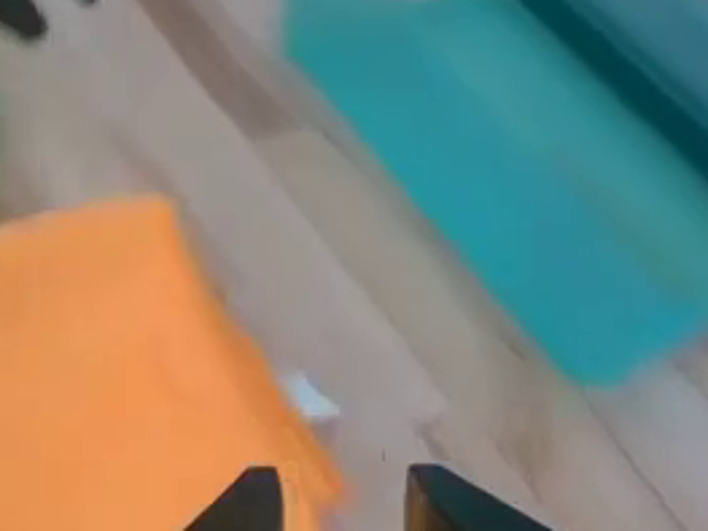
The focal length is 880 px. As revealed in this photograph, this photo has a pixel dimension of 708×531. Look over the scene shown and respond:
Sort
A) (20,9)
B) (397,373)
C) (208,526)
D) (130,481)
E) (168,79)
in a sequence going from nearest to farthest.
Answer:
(208,526) → (20,9) → (130,481) → (397,373) → (168,79)

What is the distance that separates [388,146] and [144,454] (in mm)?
192

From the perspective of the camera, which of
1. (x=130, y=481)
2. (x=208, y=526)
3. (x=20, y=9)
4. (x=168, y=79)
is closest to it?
(x=208, y=526)

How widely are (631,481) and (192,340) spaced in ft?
0.584

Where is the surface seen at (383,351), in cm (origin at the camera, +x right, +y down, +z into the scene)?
(1.1, 3.4, 34.7)

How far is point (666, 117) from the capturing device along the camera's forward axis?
1.617 feet

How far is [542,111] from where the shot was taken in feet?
1.573

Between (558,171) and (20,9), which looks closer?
(20,9)

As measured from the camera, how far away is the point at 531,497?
32.6 centimetres

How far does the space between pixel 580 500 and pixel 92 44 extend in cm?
29.0

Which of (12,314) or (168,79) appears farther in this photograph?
(168,79)

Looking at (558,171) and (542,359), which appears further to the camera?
(558,171)

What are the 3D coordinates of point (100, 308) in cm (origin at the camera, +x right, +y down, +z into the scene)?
(-9.2, 1.6, 31.1)

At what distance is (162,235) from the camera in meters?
0.330

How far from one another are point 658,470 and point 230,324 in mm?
179

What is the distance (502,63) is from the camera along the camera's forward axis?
49.7 centimetres

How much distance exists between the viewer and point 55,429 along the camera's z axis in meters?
0.278

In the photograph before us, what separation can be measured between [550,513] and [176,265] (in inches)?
6.56

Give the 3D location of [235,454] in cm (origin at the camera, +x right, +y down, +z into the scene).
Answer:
(-4.1, 6.4, 29.2)

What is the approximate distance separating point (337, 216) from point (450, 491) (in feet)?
0.964

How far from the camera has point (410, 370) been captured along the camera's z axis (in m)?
0.346

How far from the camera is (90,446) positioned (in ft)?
0.914

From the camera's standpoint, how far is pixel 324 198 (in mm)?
390
